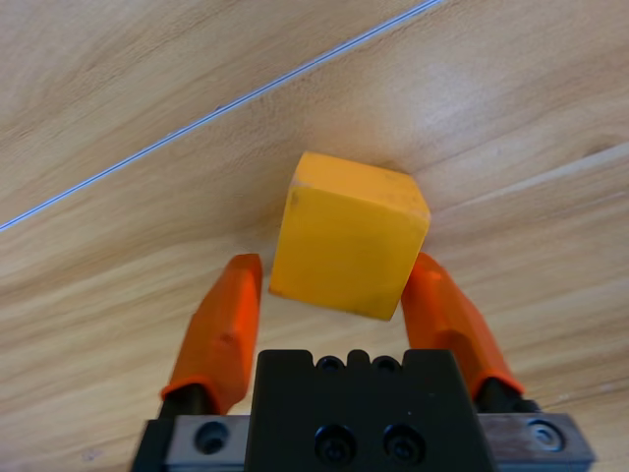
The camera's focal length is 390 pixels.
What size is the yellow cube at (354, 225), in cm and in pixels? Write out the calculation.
Physical span ≈ 5.0 cm
Edge pixels: (335, 308), (368, 165)
Apparent span = √((368 − 335)² + (308 − 165)²) = 147 px
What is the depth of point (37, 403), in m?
0.215
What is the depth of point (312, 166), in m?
0.122
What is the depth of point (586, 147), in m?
0.131
